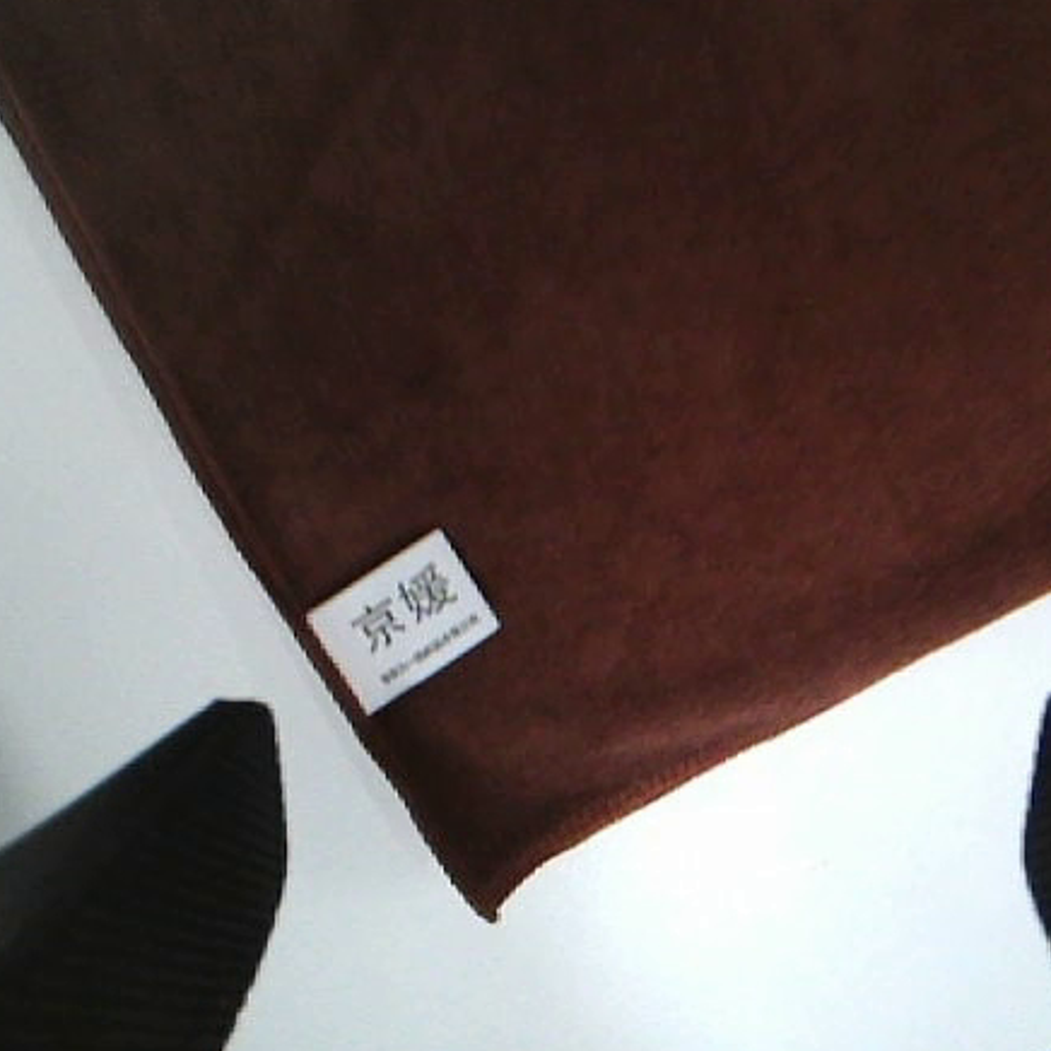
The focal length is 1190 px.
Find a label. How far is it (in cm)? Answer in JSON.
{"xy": [401, 623], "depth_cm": 27.0}
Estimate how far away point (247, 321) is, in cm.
24.8
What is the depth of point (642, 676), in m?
0.28
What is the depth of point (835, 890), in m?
0.31
